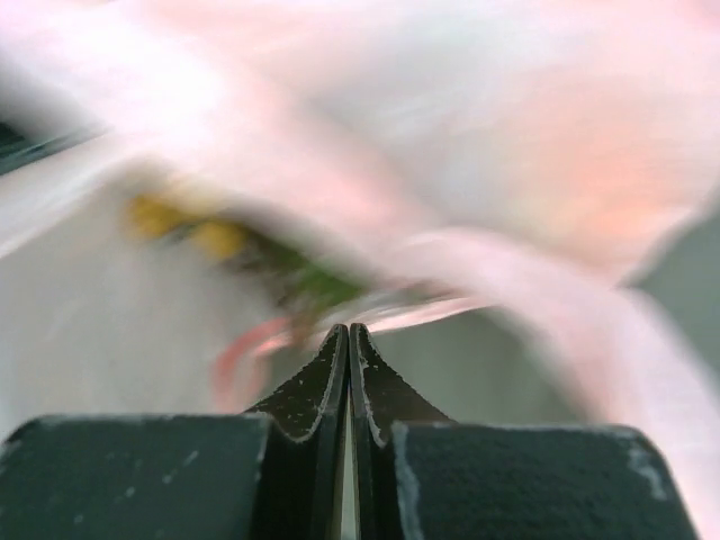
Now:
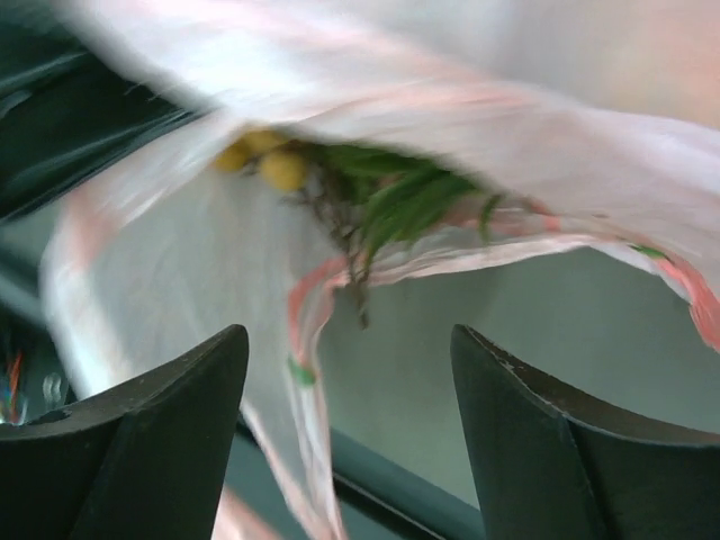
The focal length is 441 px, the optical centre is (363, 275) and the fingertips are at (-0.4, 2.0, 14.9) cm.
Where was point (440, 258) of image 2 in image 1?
[381, 315]
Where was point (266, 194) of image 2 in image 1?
[194, 261]
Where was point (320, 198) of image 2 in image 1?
[256, 265]
